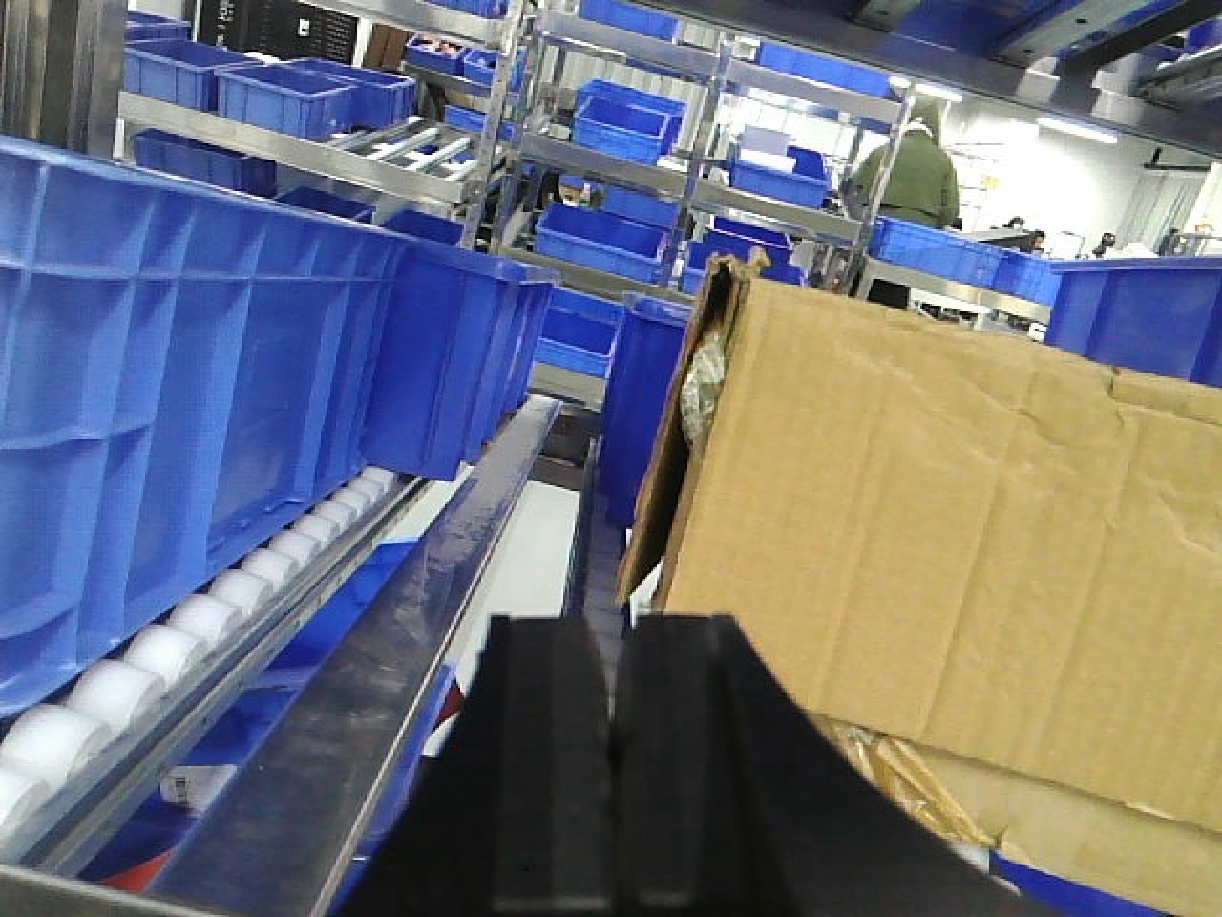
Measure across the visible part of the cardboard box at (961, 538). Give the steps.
Actual size ≈ 15.2 cm
Opposite edges: (910, 740), (1012, 339)
Apparent size = √((1012 − 910)² + (740 − 339)²) = 414 px
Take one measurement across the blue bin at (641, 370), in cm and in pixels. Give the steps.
Actual size ≈ 14.9 cm
Opposite edges: (607, 502), (660, 300)
Apparent size = √((660 − 607)² + (502 − 300)²) = 209 px
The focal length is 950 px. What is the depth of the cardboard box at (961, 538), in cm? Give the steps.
Depth = focal length × actual size ÷ apparent size = 950 × 15.2 ÷ 414 = 34.9 cm
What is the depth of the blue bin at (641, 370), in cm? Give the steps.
Depth = focal length × actual size ÷ apparent size = 950 × 14.9 ÷ 209 = 67.7 cm
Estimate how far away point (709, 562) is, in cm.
36.0
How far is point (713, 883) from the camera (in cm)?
7.5
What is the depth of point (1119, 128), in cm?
94.1
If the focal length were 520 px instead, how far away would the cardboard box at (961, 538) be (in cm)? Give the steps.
Depth = focal length × actual size ÷ apparent size = 520 × 15.2 ÷ 414 = 19.1 cm
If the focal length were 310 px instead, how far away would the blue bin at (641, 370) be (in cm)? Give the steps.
Depth = focal length × actual size ÷ apparent size = 310 × 14.9 ÷ 209 = 22.1 cm
